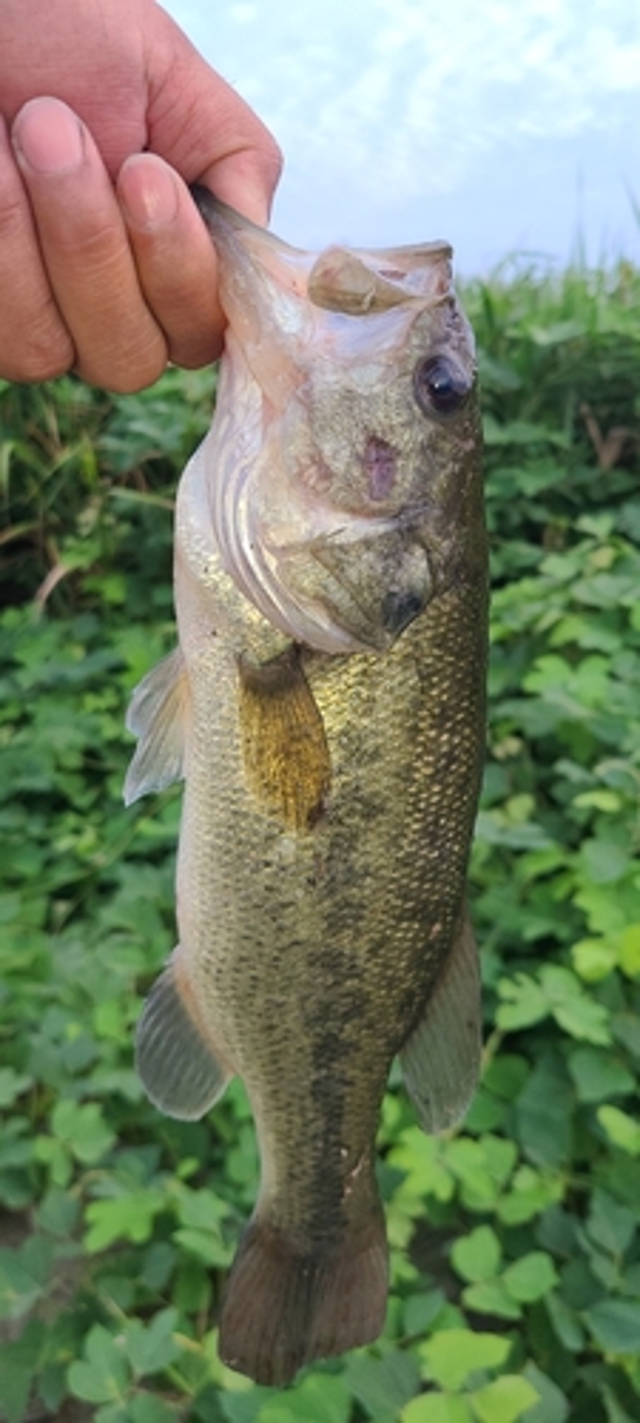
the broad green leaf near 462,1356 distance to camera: 106.4 cm.
